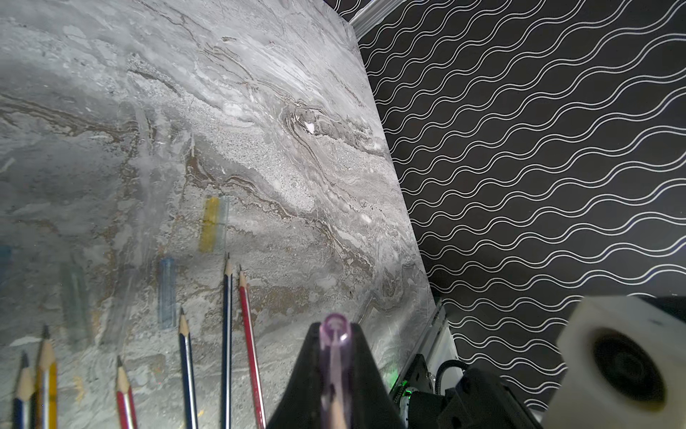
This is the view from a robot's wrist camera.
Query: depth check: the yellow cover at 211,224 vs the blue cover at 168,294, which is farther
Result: yellow cover
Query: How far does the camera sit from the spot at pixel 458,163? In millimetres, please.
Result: 547
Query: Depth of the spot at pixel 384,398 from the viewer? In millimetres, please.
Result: 60
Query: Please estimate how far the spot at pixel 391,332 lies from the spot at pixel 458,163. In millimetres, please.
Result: 372
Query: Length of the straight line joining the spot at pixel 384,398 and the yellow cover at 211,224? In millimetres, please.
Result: 199
